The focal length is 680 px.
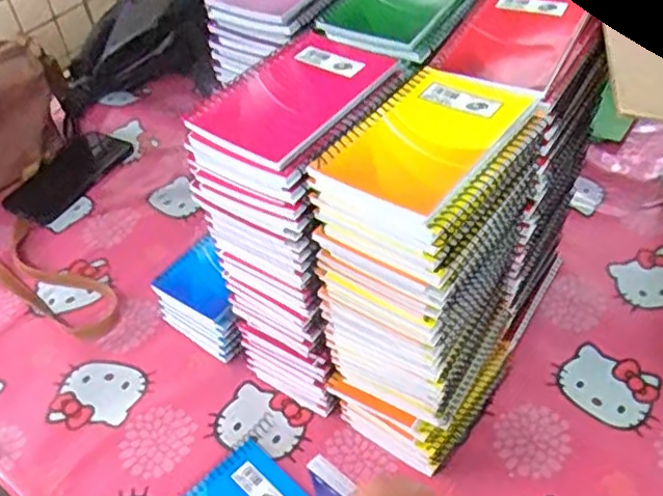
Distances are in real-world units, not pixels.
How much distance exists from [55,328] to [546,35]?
537 millimetres

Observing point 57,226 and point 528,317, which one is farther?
point 57,226

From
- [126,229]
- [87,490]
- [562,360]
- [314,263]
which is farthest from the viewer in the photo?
[126,229]

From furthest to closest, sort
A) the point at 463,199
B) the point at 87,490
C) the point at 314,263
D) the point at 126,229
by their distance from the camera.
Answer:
1. the point at 126,229
2. the point at 87,490
3. the point at 314,263
4. the point at 463,199

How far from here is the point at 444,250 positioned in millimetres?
376

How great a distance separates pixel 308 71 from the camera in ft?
1.551

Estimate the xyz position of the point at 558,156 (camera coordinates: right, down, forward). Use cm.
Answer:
(16.6, -6.7, 49.3)

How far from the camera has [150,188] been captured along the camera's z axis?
846 mm

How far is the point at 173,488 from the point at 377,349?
22.2 centimetres

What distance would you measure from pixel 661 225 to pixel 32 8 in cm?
87.1

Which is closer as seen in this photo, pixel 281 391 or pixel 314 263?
pixel 314 263

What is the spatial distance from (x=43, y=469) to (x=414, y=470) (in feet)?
1.042

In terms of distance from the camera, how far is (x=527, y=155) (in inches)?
16.79

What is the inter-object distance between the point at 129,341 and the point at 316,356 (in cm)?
21.8

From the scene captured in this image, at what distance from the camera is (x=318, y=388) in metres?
0.581

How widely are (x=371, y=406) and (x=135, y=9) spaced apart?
709 millimetres

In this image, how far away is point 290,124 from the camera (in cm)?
44.9

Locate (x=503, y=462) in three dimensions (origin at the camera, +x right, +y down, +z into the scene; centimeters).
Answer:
(14.2, 17.7, 55.8)

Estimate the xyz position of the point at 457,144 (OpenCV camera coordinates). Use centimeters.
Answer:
(7.5, -6.1, 40.0)

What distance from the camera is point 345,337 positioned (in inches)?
19.26

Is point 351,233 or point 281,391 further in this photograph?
point 281,391

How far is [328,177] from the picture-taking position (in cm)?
39.3

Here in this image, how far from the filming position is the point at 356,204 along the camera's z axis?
1.287ft
